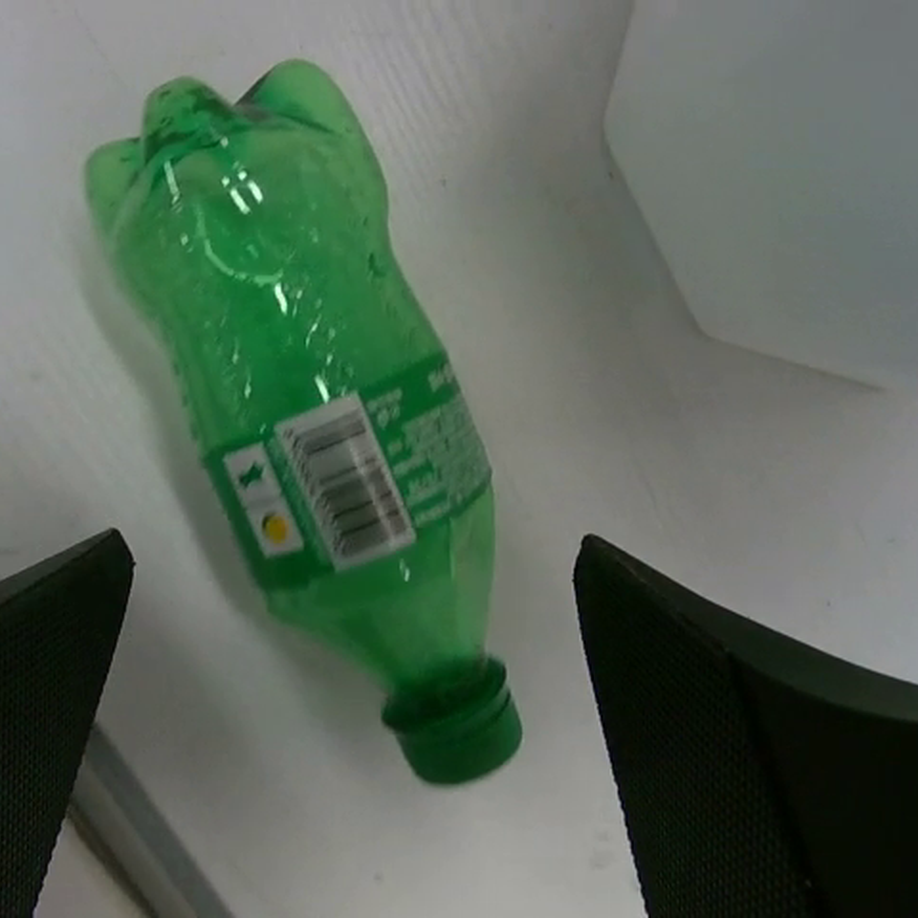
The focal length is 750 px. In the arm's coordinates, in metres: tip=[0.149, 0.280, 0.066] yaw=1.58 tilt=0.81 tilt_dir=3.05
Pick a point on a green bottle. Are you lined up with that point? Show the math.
Green bottle: pixel (241, 215)
Where the gripper would land, going straight down: (349, 553)
Gap right in the image ≈ -0.021 m
Gap up in the image ≈ 0.065 m
Image right, in the arm's axes = (cos(yaw), sin(yaw)) = (cos(1.58), sin(1.58)) = (-0.009, 1.000)
Image up, in the arm's axes = (-sin(yaw), cos(yaw)) = (-1.000, -0.009)
Move = gap right × image right + gap up × image up = -0.021 × (-0.009, 1.000) + 0.065 × (-1.000, -0.009) = (-0.065, -0.022) m
New position = tip + move = (0.149, 0.280) + (-0.065, -0.022) = (0.084, 0.258) m
Distance to move = √((-0.065)² + (-0.022)²) = 0.069 m
Lined up (within 0.02 m)? 0.069 ≥ 0.02, so no
